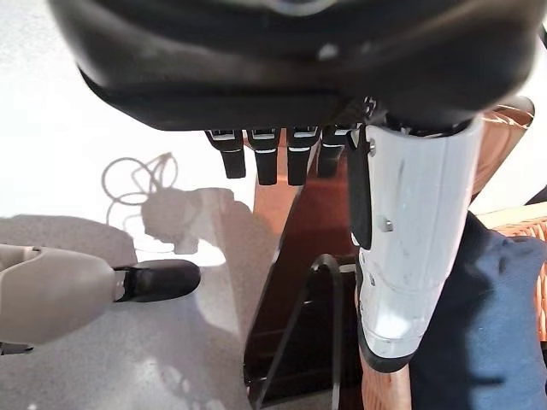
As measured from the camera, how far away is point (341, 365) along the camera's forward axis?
0.674 feet

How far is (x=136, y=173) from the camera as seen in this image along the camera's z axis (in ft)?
1.457

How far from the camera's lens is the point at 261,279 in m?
0.490

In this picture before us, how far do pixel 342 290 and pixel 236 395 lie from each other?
0.351 metres

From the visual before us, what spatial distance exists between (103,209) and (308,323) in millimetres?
348

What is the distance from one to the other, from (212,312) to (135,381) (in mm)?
136

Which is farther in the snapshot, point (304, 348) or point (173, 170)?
point (173, 170)

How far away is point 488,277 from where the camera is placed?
0.463ft

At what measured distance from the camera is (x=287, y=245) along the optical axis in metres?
0.335

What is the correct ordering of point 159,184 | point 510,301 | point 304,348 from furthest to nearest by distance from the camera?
point 159,184, point 304,348, point 510,301

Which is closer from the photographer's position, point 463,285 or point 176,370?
point 463,285

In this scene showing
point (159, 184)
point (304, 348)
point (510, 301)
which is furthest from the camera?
point (159, 184)

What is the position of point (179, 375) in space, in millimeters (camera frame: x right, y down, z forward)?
(-155, 262, 412)

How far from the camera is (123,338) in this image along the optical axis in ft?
1.295

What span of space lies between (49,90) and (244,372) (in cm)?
53.5

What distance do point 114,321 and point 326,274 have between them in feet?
1.125

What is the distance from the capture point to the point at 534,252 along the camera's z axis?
0.148 metres

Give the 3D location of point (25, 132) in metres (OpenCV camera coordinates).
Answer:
(-0.379, -0.102, 0.400)

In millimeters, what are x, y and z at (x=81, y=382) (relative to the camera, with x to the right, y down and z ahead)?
(-271, 245, 367)

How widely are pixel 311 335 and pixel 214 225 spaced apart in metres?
0.251

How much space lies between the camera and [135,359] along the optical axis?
395 mm

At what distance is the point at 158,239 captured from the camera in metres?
0.439

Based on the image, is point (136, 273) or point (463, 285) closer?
point (463, 285)
